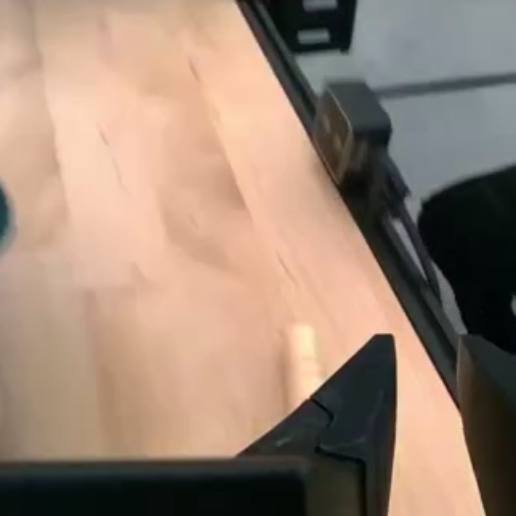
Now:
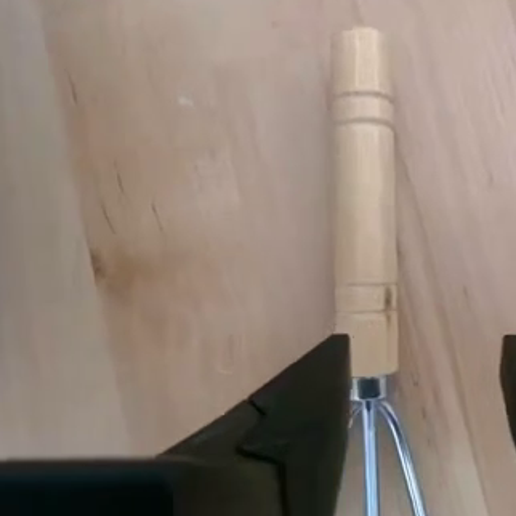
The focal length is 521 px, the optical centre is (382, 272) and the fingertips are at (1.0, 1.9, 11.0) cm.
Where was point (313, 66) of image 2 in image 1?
[268, 346]
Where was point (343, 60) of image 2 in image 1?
[294, 343]
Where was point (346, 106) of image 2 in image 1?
[296, 367]
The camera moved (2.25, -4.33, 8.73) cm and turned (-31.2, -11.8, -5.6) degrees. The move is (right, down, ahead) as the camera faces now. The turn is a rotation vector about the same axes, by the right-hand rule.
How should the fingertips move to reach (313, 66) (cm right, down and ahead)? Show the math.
Same point in image 1: (268, 346)
Lens distortion: small
Corrected for the turn = (268, 346) rotated by (31.2, 11.8, 5.6) degrees = (383, 44)
Shift in x = 383 - 313 = 70 px
Pixels from centre = 383 - 382 = 1 px
Depth = (focal length · move right - pixels from centre · move ahead) / shift = (521 · 2.25 - 1 · 8.73) / 70 = (1172.25 - 8.73) / 70 = 1163.52 / 70 = 16.6 cm
Right of the camera = (x - centre x) · depth / focal length = (313 - 382) · 16.6 / 521 = -2.2 cm
Down from the camera = (y - centre y) · depth / focal length = (66 - 272) · 16.6 / 521 = -6.6 cm
From the fingertips = (right, down, depth) - fingertips = (-2.2, -6.6, 16.6) - (1.0, 1.9, 11.0) = (-3.2, -8.5, 5.6) cm
Would the fingertips close on that exact spot? no
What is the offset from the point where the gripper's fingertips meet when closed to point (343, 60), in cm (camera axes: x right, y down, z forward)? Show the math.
Same point in image 1: (294, 343)
Lens distortion: small
Corrected for the turn = (294, 343) rotated by (31.2, 11.8, 5.6) degrees = (410, 42)
Shift in x = 410 - 343 = 67 px
Pixels from centre = 410 - 382 = 28 px
Depth = (focal length · move right - pixels from centre · move ahead) / shift = (521 · 2.25 - 28 · 8.73) / 67 = (1172.25 - 244.44) / 67 = 927.81 / 67 = 13.8 cm
Right of the camera = (x - centre x) · depth / focal length = (343 - 382) · 13.8 / 521 = -1.0 cm
Down from the camera = (y - centre y) · depth / focal length = (60 - 272) · 13.8 / 521 = -5.6 cm
From the fingertips = (right, down, depth) - fingertips = (-1.0, -5.6, 13.8) - (1.0, 1.9, 11.0) = (-2.0, -7.5, 2.8) cm
Would the fingertips close on that exact spot? no
